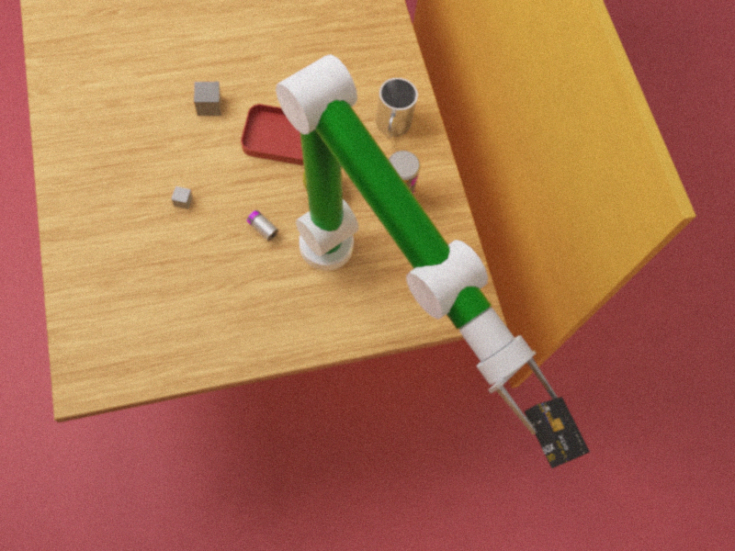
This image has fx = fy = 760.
Input: Estimate depth: the box at pixel 557,432. Roughly is fine. Say it as you would aloud.
Output: One hundred nine centimetres
Input: How far do you reckon the battery at pixel 263,225 is from the box at pixel 557,432? Roughly is fine. Say it as you would aloud.
Output: Seventy-three centimetres
Input: Quick one: depth of the mug at pixel 396,98? Roughly is fine. Say it as you would aloud.
Output: One hundred sixty-six centimetres
Input: What distance is the battery at pixel 263,225 from the camera at? Roughly is fine. Say it as you would aloud.
Output: One hundred fifty-three centimetres
Input: From this vantage point, how far off is the cube at pixel 208,98? Roughly is fine. Say it as you would aloud.
Output: One hundred sixty-one centimetres
Input: Please report the distance between the lens and the spot at 718,465. Roughly is fine. Say it as you would aloud.
Output: Two hundred five centimetres
